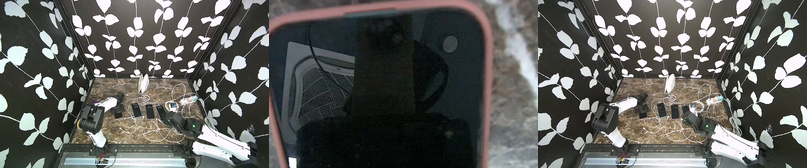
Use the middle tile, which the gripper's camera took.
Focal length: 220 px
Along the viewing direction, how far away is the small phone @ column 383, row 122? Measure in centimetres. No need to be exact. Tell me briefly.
About 8 centimetres.
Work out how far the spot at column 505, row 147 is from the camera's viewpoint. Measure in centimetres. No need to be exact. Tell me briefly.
Roughly 9 centimetres.
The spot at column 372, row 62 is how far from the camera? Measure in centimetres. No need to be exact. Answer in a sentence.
I'd say 8 centimetres.
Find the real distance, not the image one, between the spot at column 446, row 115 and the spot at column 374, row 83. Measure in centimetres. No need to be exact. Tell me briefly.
~3 centimetres
